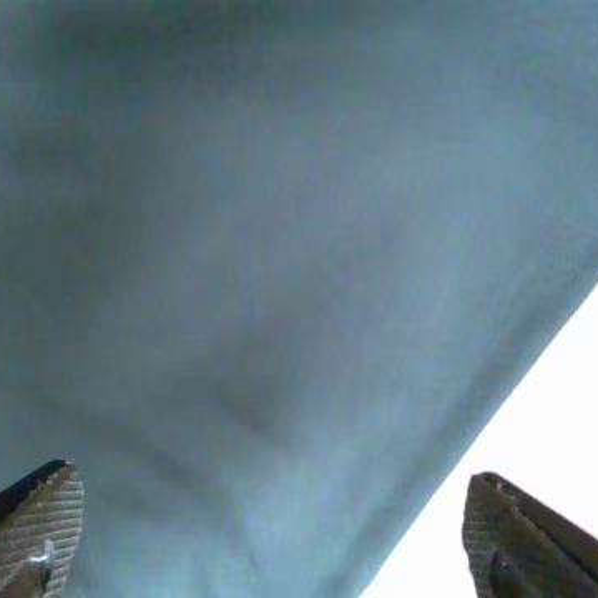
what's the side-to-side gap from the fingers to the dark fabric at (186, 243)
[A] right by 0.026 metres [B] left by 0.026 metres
B
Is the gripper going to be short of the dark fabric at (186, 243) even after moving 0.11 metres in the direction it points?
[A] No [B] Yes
A
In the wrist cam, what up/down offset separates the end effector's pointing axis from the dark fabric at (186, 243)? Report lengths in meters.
up by 0.016 metres
